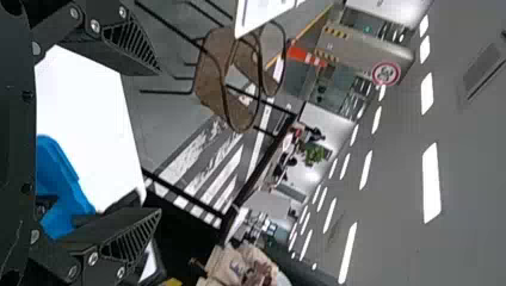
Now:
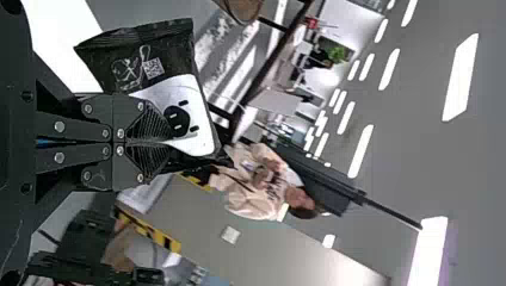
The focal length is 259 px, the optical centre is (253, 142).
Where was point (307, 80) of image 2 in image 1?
[288, 176]
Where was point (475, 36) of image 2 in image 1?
[434, 145]
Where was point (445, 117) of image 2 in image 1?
[425, 218]
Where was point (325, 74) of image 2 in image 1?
[306, 171]
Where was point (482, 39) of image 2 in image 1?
[439, 149]
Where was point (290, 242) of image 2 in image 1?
out of view
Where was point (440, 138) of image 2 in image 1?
[425, 240]
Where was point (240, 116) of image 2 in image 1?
[234, 217]
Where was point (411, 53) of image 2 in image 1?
[384, 155]
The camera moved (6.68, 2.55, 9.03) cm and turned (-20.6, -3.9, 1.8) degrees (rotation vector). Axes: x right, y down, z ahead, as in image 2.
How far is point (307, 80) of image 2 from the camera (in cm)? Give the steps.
In image 1: (288, 176)
Lens distortion: small
With the camera's turn undone = (288, 176) rotated by (20.6, 3.9, -1.8) degrees = (307, 80)
Disparity in x = 307 - 307 = 0 px, too small to triangulate
Depth by eye ≈ 977.1 cm
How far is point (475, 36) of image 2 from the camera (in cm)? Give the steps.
In image 1: (434, 145)
Lens distortion: small
With the camera's turn undone = (434, 145) rotated by (20.6, 3.9, -1.8) degrees = (474, 38)
Disparity in y = 38 - 36 = 2 px, too small to triangulate
Depth by eye ≈ 307.6 cm
